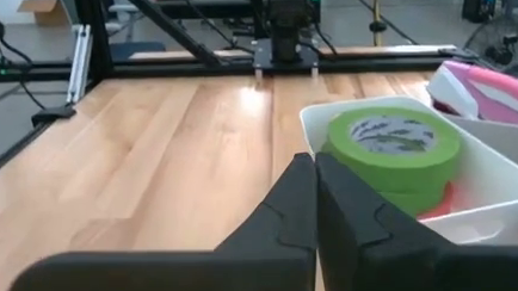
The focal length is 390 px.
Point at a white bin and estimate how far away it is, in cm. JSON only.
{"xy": [499, 189], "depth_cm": 30.8}
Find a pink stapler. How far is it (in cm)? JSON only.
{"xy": [475, 93], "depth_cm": 40.5}
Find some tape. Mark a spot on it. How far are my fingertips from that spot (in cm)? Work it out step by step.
Where the fingertips would meet: at (315, 169), depth: about 10.9 cm
Tape: at (395, 143), depth: about 34.9 cm
Ahead = object depth - fingertip depth = 34.9 - 10.9 = 24.0 cm
Right of the fingertips: about 9.6 cm
Down from the fingertips: about 1.8 cm
Straight-line distance = sqrt(ahead^2 + right^2 + down^2) = sqrt(24.0^2 + 9.6^2 + 1.8^2) = 25.9 cm
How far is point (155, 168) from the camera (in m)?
0.460
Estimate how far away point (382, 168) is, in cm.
31.0
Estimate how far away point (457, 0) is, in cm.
521.2
